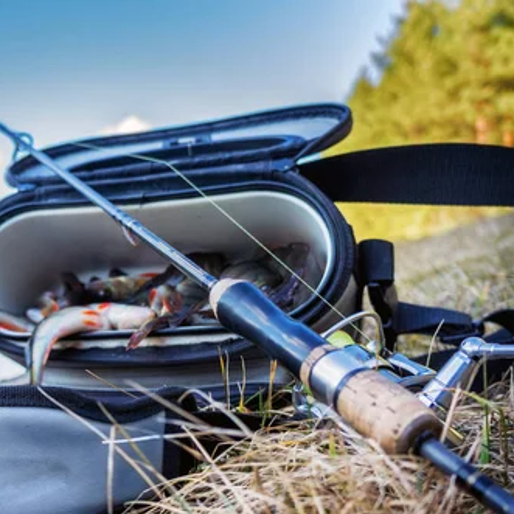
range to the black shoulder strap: 0.62 m
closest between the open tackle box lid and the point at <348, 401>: The point at <348, 401>
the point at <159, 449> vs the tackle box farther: The tackle box
